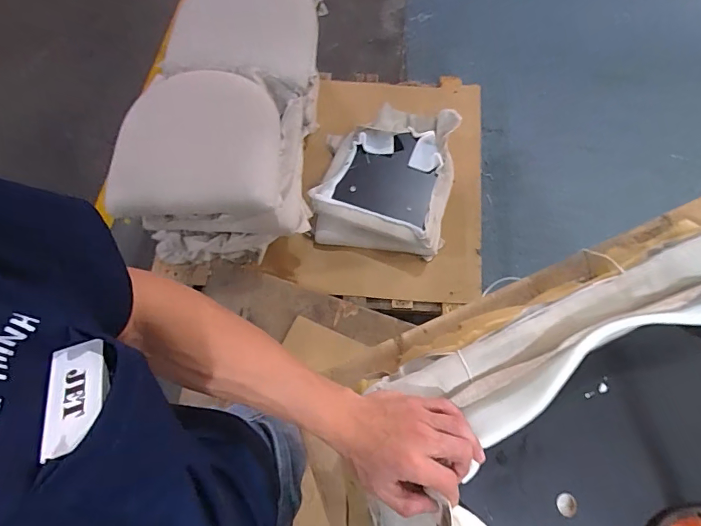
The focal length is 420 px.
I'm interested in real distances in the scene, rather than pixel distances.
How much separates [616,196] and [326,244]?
55.30 inches

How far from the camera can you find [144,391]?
258 millimetres

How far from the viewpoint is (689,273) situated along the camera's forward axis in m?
0.495

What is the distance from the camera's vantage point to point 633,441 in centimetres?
46.3

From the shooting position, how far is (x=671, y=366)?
1.557 ft

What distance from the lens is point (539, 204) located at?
5.894 feet

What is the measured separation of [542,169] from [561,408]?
1.625m

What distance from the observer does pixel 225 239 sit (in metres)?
1.430

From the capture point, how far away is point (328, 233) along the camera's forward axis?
162.0cm

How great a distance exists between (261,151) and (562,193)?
1.343 m

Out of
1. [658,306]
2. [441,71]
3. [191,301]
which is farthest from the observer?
[441,71]

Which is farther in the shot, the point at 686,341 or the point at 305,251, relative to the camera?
the point at 305,251

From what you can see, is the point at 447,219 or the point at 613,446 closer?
the point at 613,446

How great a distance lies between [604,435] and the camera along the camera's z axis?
46.9 centimetres

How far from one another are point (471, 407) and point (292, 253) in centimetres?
123.2

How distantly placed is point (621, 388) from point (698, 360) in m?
0.102

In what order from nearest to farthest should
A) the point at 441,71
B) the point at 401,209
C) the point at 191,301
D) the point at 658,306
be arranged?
1. the point at 191,301
2. the point at 658,306
3. the point at 401,209
4. the point at 441,71

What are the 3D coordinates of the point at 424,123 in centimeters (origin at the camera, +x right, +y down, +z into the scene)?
(30.1, -56.7, 164.6)

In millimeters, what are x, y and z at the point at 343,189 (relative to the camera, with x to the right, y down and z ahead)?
(-22, -284, 1592)

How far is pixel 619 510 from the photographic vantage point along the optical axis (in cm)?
44.7

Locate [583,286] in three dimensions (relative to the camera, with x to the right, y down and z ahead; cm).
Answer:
(30.2, 2.9, 52.3)

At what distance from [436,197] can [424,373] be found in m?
1.126
